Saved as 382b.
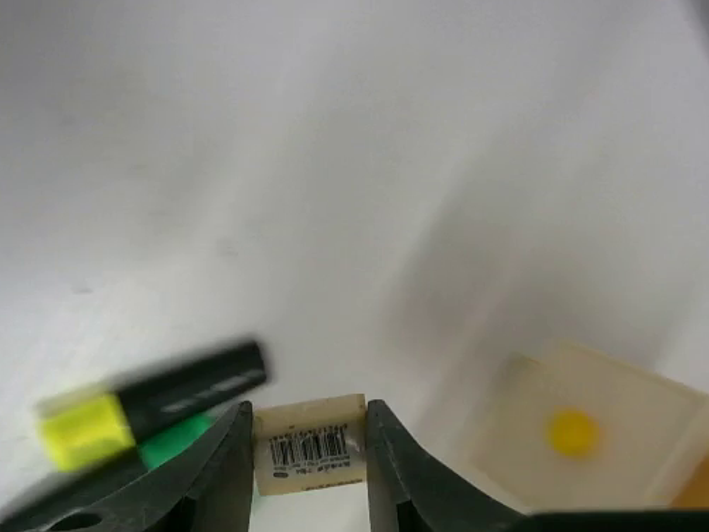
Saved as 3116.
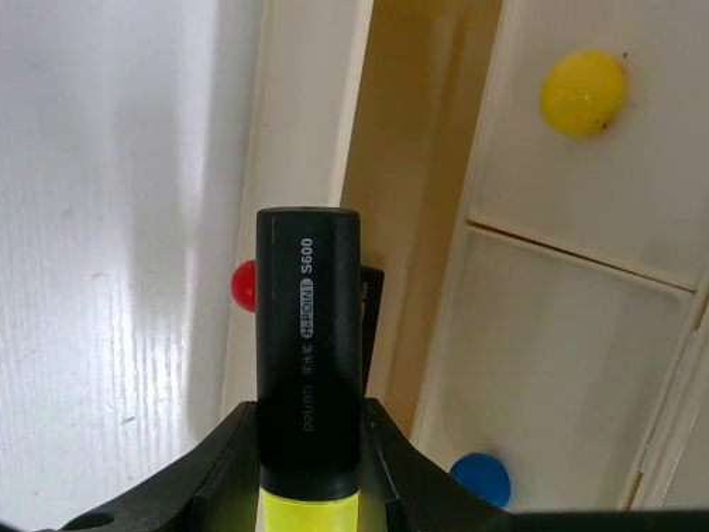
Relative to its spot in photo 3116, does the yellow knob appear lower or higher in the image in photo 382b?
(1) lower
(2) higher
(1)

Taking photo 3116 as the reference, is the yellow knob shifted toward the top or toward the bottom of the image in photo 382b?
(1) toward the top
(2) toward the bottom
(2)

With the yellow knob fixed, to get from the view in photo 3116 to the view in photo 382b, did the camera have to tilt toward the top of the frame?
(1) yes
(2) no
(1)

